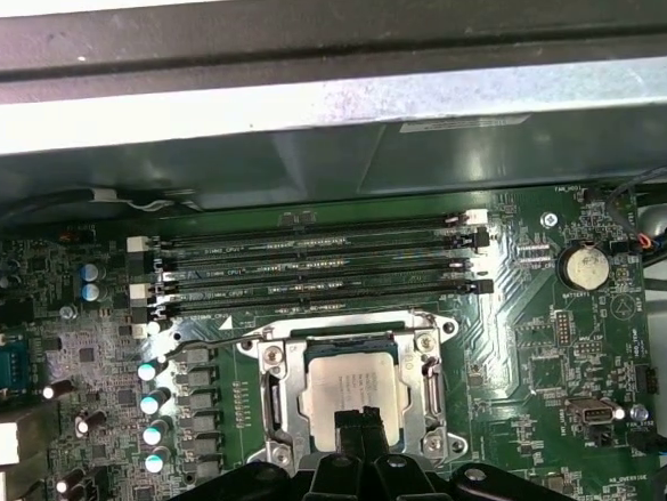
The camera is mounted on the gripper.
Prompt: Estimate how far from the lens point (495, 413) is. Answer in cm. No need to be exact. Say it as you would aloud.
Response: Twenty-one centimetres.

Prompt: Estimate how far from the lens the cpu at (356, 389) is. Answer in cm. No need to be exact. Say it as you would aloud.
Response: Twenty centimetres.

Prompt: Estimate how far from the lens point (245, 427) is. Answer in cm. No need to be exact. Say it as you would aloud.
Response: Twenty-one centimetres.

Prompt: Estimate how far from the lens point (371, 363) is. Answer in cm. No need to be exact. Say it as you would aloud.
Response: Twenty centimetres.

Prompt: Estimate how far from the lens point (629, 414) is. Answer in cm. No need to be exact. Say it as you would aloud.
Response: Twenty-one centimetres.

Prompt: Estimate how far from the lens point (424, 37) is. Answer in cm. No need to be exact. Say it as you would aloud.
Response: Six centimetres.

Prompt: If I'm looking through this camera, how far away is point (360, 307)? Answer in cm. No need to be exact. Say it as you would aloud.
Response: Twenty-one centimetres.

